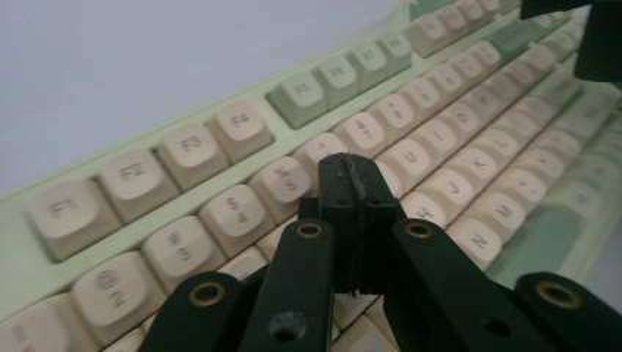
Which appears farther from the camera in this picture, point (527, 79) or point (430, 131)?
point (527, 79)

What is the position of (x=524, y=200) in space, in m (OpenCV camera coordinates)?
(0.083, 0.009, 0.124)

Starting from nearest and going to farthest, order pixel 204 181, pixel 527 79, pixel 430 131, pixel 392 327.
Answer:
pixel 392 327
pixel 204 181
pixel 430 131
pixel 527 79

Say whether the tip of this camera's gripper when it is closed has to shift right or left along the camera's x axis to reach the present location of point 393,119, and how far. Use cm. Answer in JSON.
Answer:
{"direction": "right", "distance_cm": 2.3}

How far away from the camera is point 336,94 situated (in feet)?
0.423

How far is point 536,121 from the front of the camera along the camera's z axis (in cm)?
14.9

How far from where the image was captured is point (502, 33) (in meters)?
0.174

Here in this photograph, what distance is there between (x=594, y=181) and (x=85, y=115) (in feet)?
0.751

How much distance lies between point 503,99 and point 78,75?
20.9 cm

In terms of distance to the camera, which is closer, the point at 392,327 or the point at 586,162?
the point at 392,327

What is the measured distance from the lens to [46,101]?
14.6 cm

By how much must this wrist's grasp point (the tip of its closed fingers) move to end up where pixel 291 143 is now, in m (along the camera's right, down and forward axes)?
(-0.017, -0.014, 0.009)

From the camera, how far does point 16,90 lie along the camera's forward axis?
14.6 centimetres

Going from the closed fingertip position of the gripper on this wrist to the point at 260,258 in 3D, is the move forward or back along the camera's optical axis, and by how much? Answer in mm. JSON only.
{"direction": "back", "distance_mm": 18}

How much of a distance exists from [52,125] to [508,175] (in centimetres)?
19.8

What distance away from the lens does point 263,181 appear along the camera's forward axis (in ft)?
0.336

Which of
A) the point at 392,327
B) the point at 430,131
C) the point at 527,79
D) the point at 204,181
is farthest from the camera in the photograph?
the point at 527,79

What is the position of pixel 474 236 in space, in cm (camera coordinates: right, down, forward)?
(5.8, 2.1, 11.2)

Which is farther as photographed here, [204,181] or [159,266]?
[204,181]

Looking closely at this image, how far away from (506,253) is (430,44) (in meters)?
0.104

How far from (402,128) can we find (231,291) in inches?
3.79

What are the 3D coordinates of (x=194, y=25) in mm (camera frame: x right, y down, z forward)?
(-70, -90, 189)

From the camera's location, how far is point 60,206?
0.085 metres

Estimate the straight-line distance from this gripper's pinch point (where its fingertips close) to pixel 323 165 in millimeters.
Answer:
13

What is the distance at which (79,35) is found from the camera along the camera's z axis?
0.556 ft

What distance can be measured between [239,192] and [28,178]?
95mm

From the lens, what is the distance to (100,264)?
0.289ft
